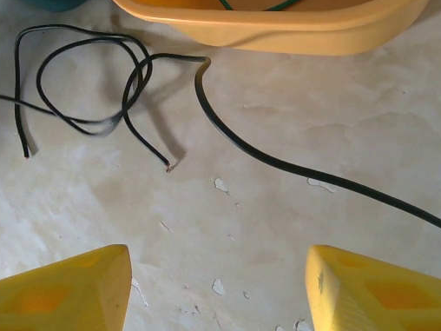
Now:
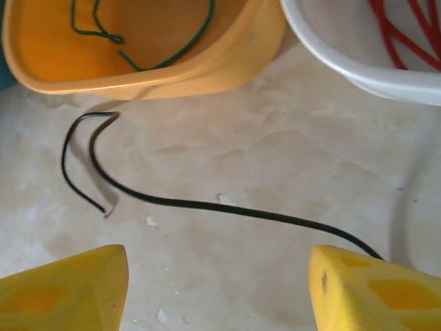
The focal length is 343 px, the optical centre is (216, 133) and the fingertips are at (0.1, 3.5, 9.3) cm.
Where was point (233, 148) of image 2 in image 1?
[333, 122]
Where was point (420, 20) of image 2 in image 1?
out of view
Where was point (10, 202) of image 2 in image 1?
[56, 135]
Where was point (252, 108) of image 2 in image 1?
[365, 80]
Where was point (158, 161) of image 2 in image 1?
[239, 120]
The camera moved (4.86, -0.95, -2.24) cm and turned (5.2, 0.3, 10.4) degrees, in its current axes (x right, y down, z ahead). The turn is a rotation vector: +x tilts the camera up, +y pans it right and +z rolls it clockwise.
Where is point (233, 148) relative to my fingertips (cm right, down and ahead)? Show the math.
In image 1: (333, 122)
Lens distortion: small
Without the rotation = (333, 122) rotated by (-5.2, -0.3, -10.4) degrees = (330, 132)
Shift in x = 330 - 233 = 97 px
Pixels from centre = 330 - 216 = 114 px
Depth = (focal length * move right - pixels from centre * move ahead) / shift = (343 * 4.86 - 114 * (-2.24)) / 97 = (1666.98 - (-255.36)) / 97 = 1922.34 / 97 = 19.8 cm
Right of the camera = (x - centre x) * depth / focal length = (233 - 216) * 19.8 / 343 = 1.0 cm
Down from the camera = (y - centre y) * depth / focal length = (148 - 133) * 19.8 / 343 = 0.9 cm
Offset = (right, down, depth) - fingertips = (1.0, 0.9, 19.8) - (0.1, 3.5, 9.3) = (0.9, -2.6, 10.5) cm
Between the fingers? no
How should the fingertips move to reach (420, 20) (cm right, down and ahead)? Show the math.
In image 1: out of view, so can't triangulate
Depth: about 15.8 cm
Right of the camera = (x - centre x) * depth / focal length = (420 - 216) * 15.8 / 343 = 9.4 cm
Down from the camera = (y - centre y) * depth / focal length = (20 - 133) * 15.8 / 343 = -5.2 cm
Offset = (right, down, depth) - fingertips = (9.4, -5.2, 15.8) - (0.1, 3.5, 9.3) = (9.3, -8.7, 6.5) cm
Between the fingers? no
